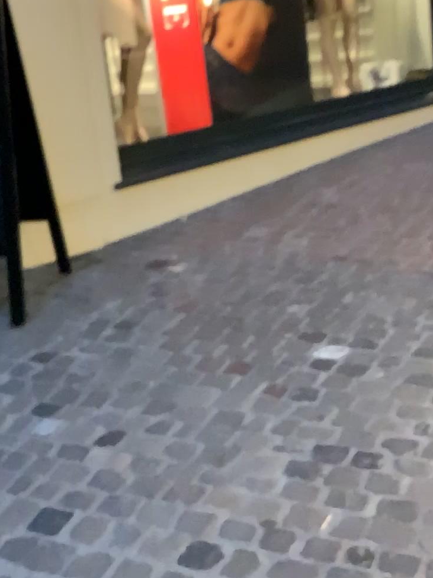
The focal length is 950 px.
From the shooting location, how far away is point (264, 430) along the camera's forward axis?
2.60 meters

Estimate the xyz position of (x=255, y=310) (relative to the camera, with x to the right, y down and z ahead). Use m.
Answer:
(0.14, 0.07, 3.41)

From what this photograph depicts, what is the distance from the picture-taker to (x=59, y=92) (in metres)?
4.17

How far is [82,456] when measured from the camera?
2.55 metres

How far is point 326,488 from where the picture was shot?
2.31 meters

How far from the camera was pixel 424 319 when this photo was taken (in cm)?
319

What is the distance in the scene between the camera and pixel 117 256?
423cm

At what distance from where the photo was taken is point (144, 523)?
2247mm

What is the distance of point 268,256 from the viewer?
156 inches

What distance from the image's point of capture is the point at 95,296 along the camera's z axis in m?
3.73
